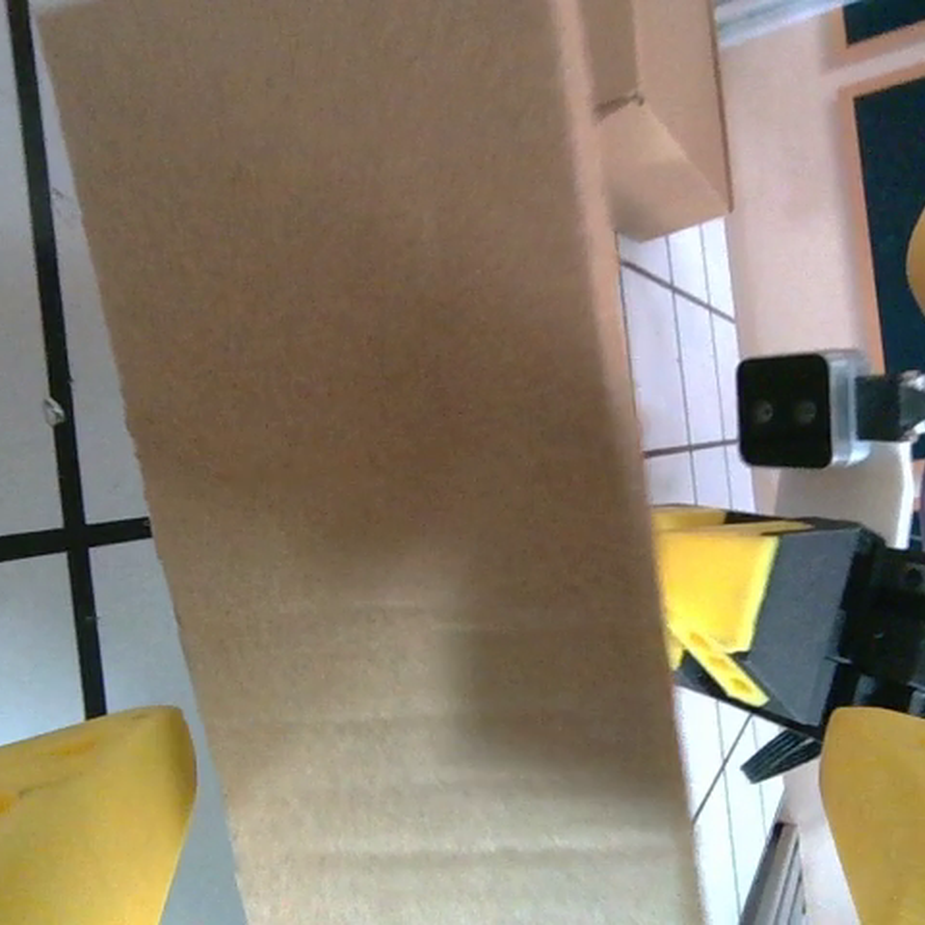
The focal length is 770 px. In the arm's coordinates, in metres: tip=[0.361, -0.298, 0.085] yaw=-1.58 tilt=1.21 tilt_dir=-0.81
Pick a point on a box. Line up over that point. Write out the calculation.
Box: pixel (658, 101)
Spot straight below the gripper: (112, 720)
Offset right in the image ≈ 0.151 m
Offset up in the image ≈ 0.210 m
Image right, in the arm's axes = (cos(yaw), sin(yaw)) = (cos(-1.58), sin(-1.58)) = (-0.009, -1.000)
Image up, in the arm's axes = (-sin(yaw), cos(yaw)) = (1.000, -0.009)
Move = offset right × image right + offset up × image up = 0.151 × (-0.009, -1.000) + 0.210 × (1.000, -0.009) = (0.209, -0.153) m
New position = tip + move = (0.361, -0.298) + (0.209, -0.153) = (0.570, -0.451) m
Length of the move = √(0.209² + (-0.153)²) = 0.259 m
Lined up already (within 0.02 m)? 0.259 ≥ 0.02, so no
